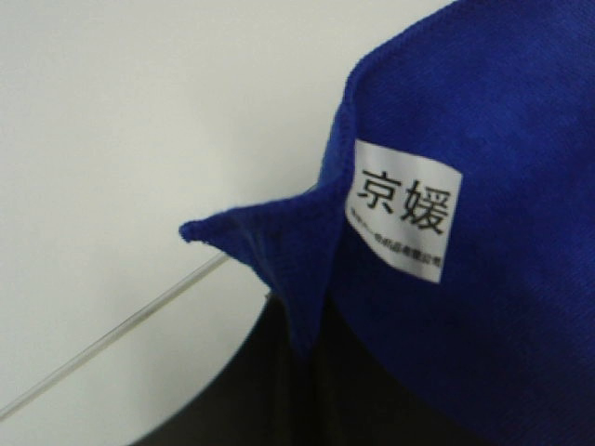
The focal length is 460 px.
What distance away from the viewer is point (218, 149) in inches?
8.10

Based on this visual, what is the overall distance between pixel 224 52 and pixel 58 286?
134 mm

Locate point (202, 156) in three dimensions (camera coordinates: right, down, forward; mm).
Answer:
(-42, -21, 207)

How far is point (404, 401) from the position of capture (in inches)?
2.75

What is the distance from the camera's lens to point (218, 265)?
0.18m

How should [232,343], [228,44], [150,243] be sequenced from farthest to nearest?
[228,44]
[150,243]
[232,343]

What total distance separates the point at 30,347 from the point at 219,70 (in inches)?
5.84

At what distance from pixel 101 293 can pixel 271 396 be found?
5.54 inches

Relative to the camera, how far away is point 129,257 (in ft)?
0.64

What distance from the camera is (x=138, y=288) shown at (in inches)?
7.31

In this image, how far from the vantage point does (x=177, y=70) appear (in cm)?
23.6

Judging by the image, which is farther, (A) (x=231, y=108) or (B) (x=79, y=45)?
(B) (x=79, y=45)

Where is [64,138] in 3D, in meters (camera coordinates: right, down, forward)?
(-0.118, -0.033, 0.237)

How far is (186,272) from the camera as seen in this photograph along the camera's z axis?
0.18 metres

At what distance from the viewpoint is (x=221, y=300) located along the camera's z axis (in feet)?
0.57

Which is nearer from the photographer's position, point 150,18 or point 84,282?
point 84,282

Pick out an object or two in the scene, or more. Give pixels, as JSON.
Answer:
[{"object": "tag", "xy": [402, 210]}]

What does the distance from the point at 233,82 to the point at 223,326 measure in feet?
0.38
